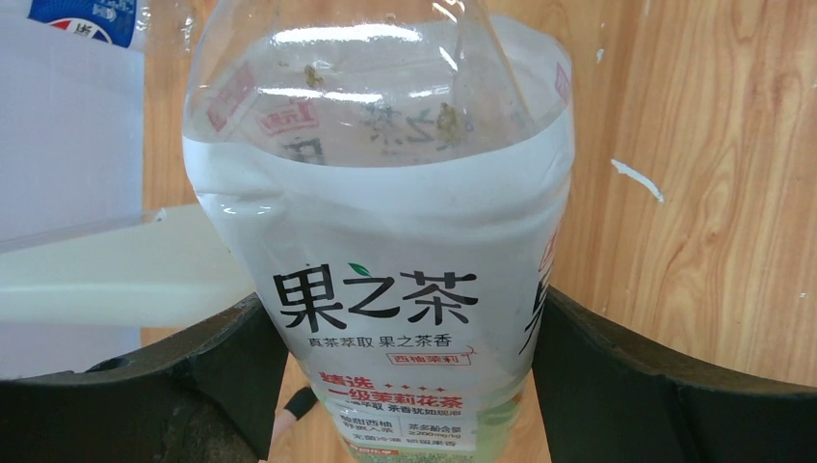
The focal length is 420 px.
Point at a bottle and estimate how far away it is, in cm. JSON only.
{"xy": [379, 129], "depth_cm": 7.6}
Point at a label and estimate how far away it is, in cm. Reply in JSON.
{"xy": [97, 28], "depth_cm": 39.1}
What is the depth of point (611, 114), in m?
0.22
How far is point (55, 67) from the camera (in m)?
0.49
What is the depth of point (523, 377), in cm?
12.3
